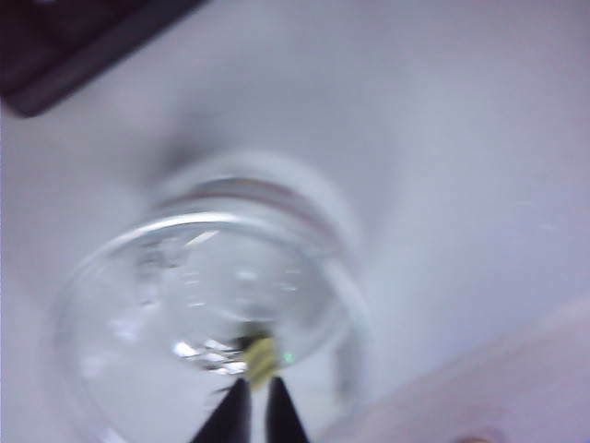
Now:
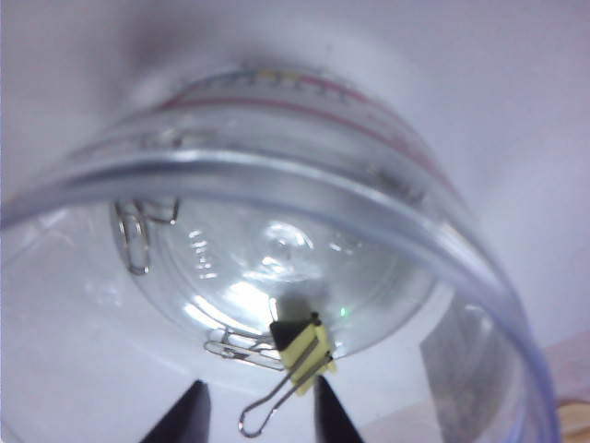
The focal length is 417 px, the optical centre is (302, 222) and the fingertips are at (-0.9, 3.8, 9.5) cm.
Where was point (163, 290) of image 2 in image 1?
[165, 323]
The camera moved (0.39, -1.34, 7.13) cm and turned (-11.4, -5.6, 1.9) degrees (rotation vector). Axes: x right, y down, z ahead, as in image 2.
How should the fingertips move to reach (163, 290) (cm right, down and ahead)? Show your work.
Match in image 1: (165, 323)
Lens distortion: small
Without the rotation = (165, 323) rotated by (11.4, 5.6, -1.9) degrees = (214, 240)
Parallax in x = 214 - 163 = 51 px
Pixels from centre = 214 - 302 = -88 px
Depth = (focal length * move right - pixels from centre * move ahead) / parallax = (417 * 0.39 - (-88) * 7.13) / 51 = (162.63 - (-627.44)) / 51 = 790.07 / 51 = 15.5 cm
Right of the camera = (x - centre x) * depth / focal length = (163 - 302) * 15.5 / 417 = -5.2 cm
Down from the camera = (y - centre y) * depth / focal length = (290 - 222) * 15.5 / 417 = 2.5 cm
Offset = (right, down, depth) - fingertips = (-5.2, 2.5, 15.5) - (-0.9, 3.8, 9.5) = (-4.3, -1.3, 6.0) cm
Between the fingers? no
